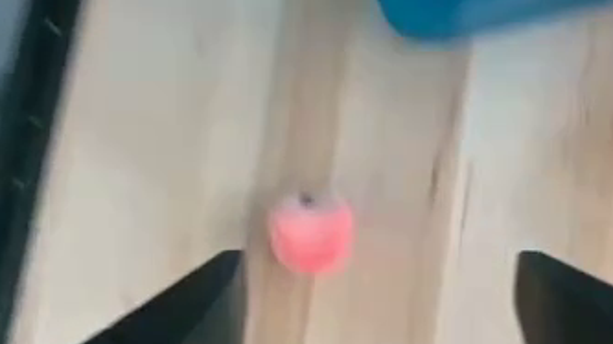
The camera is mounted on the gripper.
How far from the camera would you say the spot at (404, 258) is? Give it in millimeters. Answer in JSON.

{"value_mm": 210}

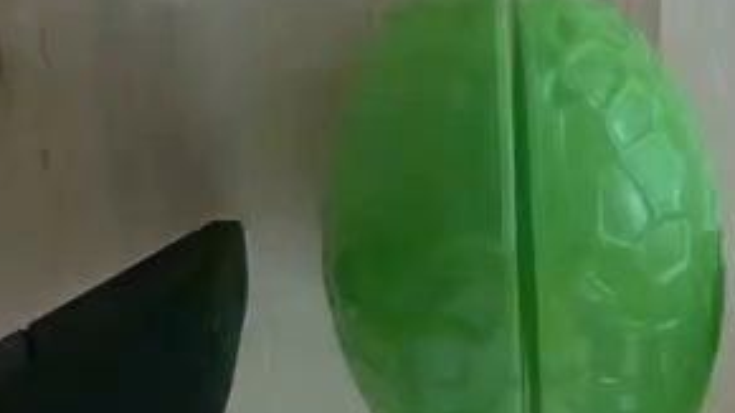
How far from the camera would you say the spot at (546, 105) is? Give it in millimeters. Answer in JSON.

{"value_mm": 82}

